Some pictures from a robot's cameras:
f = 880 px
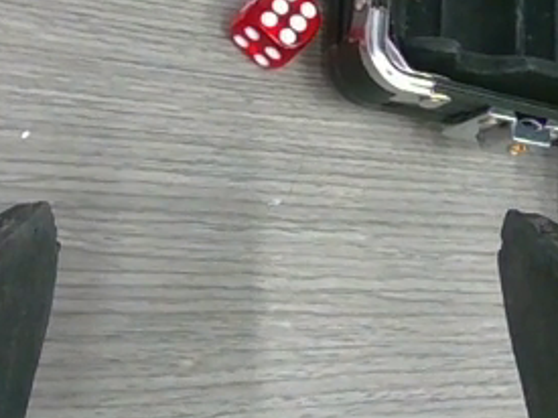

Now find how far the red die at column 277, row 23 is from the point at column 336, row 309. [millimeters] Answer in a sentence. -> Taking depth into account, the point at column 336, row 309 and the red die at column 277, row 23 are 79 millimetres apart.
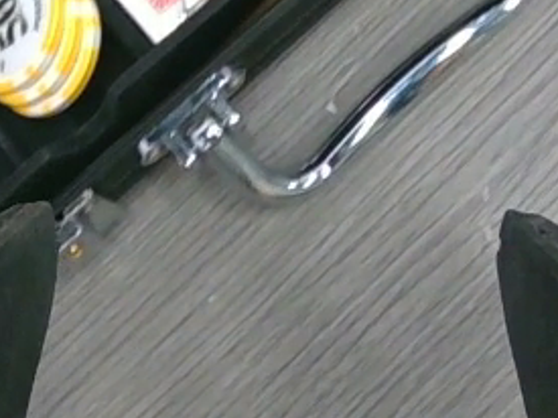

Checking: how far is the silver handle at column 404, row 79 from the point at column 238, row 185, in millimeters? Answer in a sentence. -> The distance separating the silver handle at column 404, row 79 and the point at column 238, row 185 is roughly 56 millimetres.
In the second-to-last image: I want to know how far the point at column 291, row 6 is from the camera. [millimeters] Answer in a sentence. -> The distance between the lens and the point at column 291, row 6 is 226 millimetres.
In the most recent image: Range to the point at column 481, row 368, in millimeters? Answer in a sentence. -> The point at column 481, row 368 is at a depth of 238 millimetres.
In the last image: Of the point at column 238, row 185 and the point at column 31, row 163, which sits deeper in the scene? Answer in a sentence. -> Of the point at column 238, row 185 and the point at column 31, row 163, the one sitting further away is the point at column 238, row 185.
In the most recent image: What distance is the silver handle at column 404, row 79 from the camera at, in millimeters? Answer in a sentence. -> The picture puts the silver handle at column 404, row 79 at a depth of 241 millimetres.
